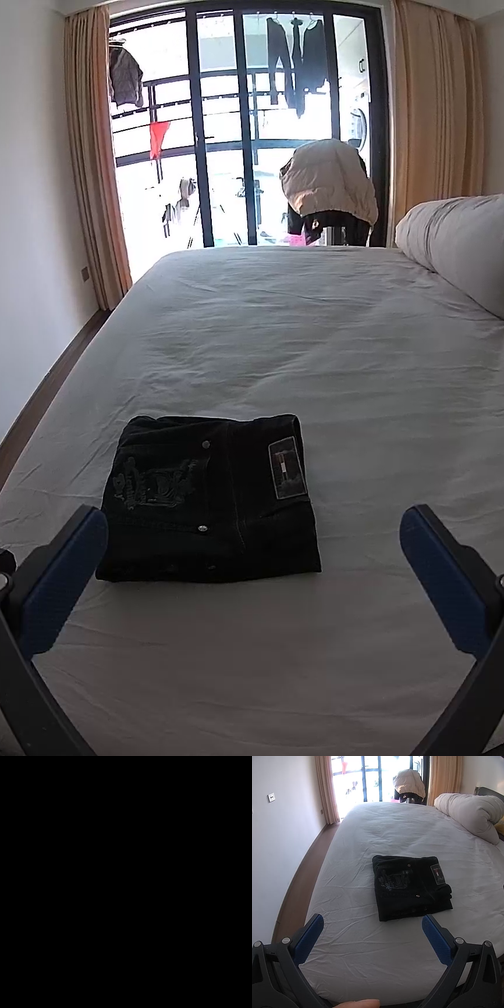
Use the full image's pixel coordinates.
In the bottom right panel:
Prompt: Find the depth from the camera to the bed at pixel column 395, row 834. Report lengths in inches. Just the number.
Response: 27.2

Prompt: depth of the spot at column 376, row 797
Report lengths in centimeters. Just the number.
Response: 212.9

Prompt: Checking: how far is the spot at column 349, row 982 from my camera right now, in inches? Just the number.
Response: 8.7

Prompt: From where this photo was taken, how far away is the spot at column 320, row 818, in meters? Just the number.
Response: 1.905

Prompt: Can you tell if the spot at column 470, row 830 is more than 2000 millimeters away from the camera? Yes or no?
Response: no

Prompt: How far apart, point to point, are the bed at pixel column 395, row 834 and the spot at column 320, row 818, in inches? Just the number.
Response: 77.2

